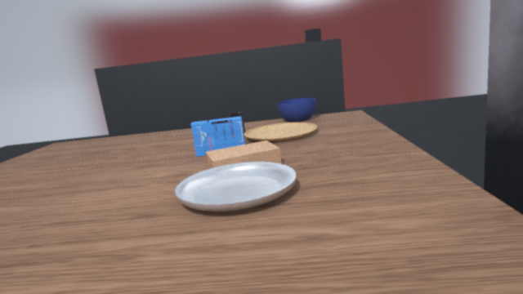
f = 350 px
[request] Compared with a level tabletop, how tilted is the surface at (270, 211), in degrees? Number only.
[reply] 0
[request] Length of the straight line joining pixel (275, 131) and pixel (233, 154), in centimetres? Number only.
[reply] 25.3
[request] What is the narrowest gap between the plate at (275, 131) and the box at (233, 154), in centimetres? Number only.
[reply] 7.2
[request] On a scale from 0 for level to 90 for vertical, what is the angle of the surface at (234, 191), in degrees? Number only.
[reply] 0
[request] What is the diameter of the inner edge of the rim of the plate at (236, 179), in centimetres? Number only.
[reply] 13.7
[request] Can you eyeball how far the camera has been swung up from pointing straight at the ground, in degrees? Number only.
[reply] 76
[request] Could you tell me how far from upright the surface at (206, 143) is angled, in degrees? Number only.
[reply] 0
